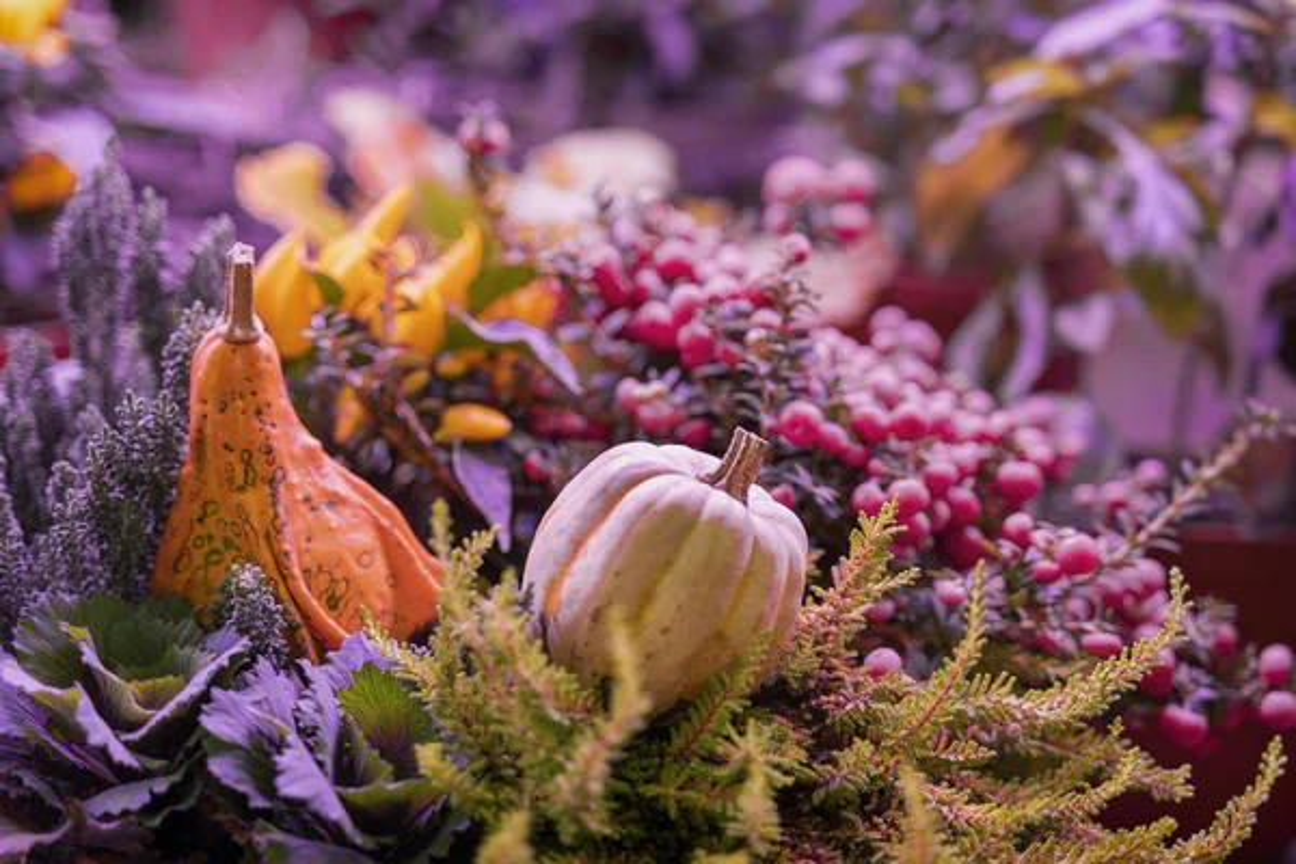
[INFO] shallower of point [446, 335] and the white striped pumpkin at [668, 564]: The white striped pumpkin at [668, 564].
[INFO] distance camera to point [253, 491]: 507 mm.
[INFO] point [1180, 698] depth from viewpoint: 570 mm.
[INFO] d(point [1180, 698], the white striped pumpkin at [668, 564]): 220 mm.
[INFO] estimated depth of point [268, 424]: 507 mm.
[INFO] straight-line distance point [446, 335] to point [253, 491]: 123 mm.
